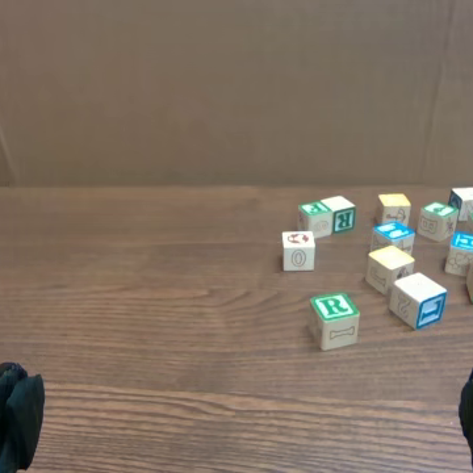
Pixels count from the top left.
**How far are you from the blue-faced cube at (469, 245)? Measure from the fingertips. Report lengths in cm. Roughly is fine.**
37 cm

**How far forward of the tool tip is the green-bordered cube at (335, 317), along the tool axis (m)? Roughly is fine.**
0.19 m

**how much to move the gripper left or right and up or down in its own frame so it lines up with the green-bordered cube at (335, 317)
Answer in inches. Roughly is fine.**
3 in to the right, then 5 in down

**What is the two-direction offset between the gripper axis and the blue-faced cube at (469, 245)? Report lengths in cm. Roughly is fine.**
22 cm to the right, then 11 cm down

